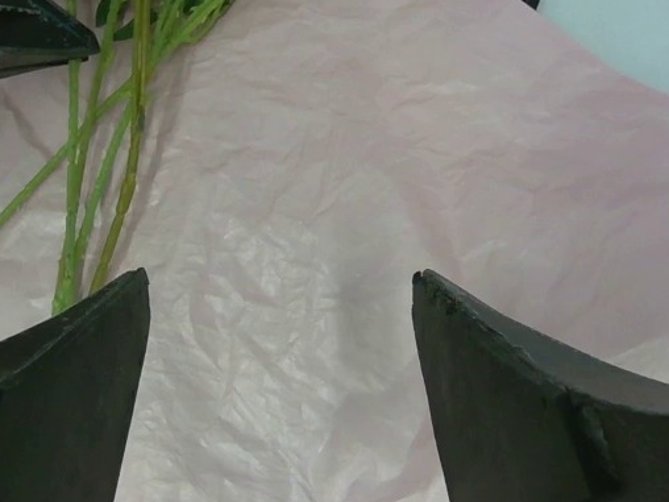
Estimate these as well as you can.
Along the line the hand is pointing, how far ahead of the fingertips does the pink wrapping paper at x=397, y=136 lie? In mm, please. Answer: Close to 154 mm.
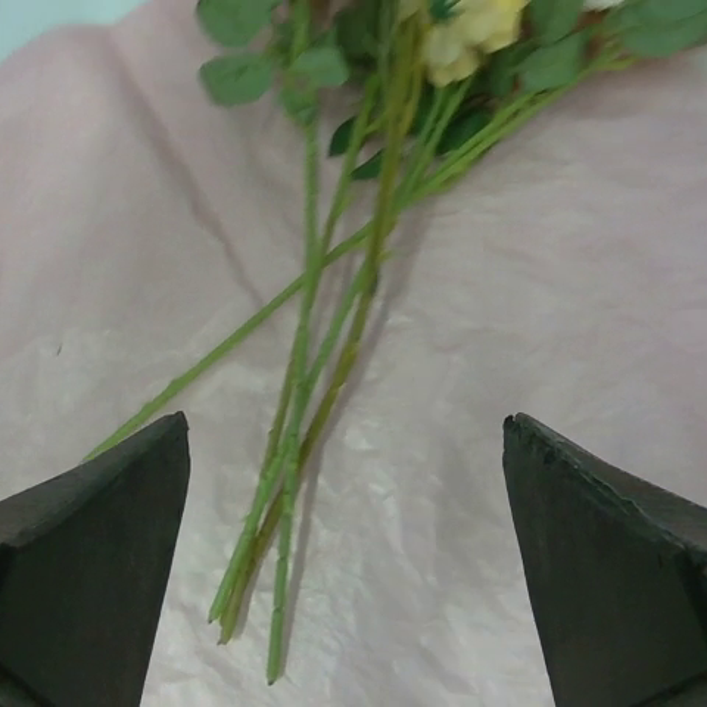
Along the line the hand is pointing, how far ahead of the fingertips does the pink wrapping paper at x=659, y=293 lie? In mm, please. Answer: Close to 133 mm.
